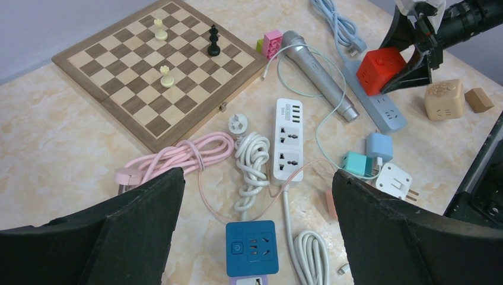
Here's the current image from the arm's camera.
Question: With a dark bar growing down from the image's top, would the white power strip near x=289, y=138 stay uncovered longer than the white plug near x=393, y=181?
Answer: no

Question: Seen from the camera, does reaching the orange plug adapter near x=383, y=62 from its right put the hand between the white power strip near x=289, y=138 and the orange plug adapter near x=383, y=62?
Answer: no

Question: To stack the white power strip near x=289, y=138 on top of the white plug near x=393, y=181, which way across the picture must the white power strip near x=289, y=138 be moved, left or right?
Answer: right

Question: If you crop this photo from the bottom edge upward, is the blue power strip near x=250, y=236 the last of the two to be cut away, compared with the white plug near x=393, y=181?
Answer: no

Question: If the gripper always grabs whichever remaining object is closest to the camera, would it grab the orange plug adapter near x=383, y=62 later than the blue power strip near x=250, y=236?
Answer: yes

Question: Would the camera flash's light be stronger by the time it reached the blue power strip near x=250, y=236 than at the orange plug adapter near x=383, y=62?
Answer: yes

